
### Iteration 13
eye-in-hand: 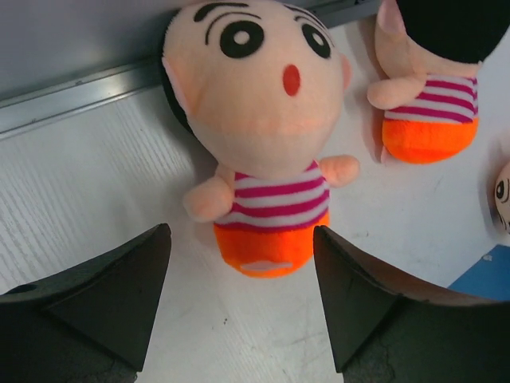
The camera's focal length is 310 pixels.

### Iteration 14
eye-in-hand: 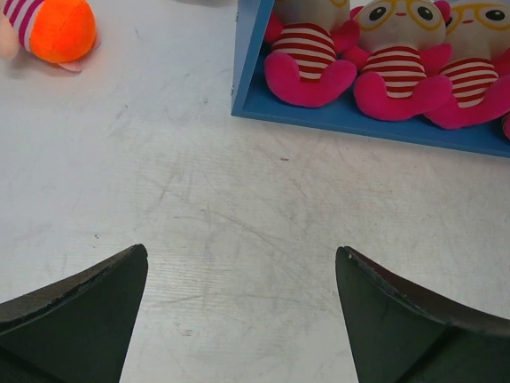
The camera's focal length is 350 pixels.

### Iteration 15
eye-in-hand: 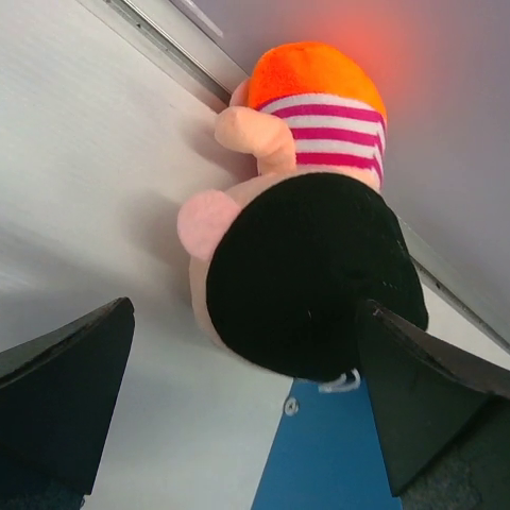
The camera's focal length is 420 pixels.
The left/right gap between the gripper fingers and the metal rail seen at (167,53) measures 2 inches left.
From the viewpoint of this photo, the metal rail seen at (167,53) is 9 inches away.
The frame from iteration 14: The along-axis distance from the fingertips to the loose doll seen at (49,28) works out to 12 inches.
